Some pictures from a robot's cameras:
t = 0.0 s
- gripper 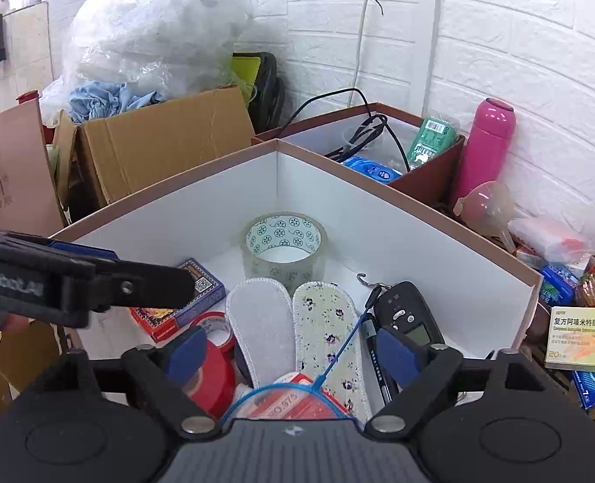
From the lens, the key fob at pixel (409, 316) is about 10.5 inches away.
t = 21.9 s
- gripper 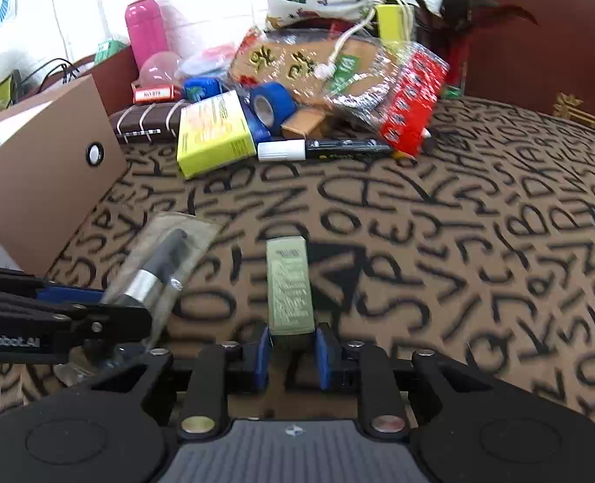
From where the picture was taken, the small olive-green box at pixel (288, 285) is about 5.8 inches away.
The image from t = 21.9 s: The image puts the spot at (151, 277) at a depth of 7.3 inches.
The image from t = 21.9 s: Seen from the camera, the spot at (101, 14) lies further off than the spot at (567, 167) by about 7.3 inches.
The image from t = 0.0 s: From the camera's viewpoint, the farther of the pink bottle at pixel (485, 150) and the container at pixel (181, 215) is the pink bottle.
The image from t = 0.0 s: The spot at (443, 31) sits 15.9 inches from the camera.
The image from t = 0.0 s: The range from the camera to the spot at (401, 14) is 17.3 inches.
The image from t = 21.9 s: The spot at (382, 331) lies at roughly 6.6 inches from the camera.
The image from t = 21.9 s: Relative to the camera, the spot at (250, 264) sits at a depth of 8.3 inches.
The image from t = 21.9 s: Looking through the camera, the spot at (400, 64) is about 9.7 inches away.
